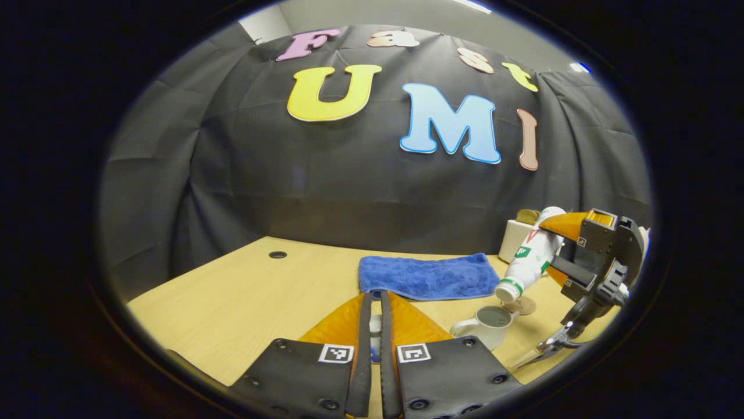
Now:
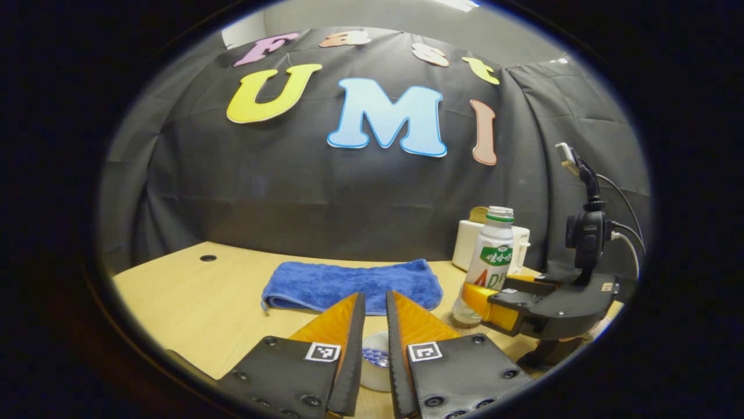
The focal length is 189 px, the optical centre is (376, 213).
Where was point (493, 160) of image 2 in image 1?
[535, 166]
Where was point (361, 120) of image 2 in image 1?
[428, 127]
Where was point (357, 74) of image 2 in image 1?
[415, 79]
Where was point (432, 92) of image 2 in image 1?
[486, 101]
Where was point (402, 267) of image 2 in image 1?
[465, 259]
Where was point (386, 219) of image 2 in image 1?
[449, 217]
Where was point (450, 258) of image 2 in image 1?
[496, 252]
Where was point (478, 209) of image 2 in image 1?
[525, 211]
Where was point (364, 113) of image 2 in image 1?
[430, 119]
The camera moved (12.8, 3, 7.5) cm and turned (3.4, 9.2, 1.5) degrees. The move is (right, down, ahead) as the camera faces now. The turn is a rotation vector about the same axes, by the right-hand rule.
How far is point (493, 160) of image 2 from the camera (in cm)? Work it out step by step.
Match in image 1: (535, 166)
Lens distortion: too large to triangulate
Depth ≈ 63.9 cm
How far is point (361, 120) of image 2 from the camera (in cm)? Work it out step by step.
Match in image 1: (428, 127)
Lens distortion: too large to triangulate
Depth ≈ 55.5 cm
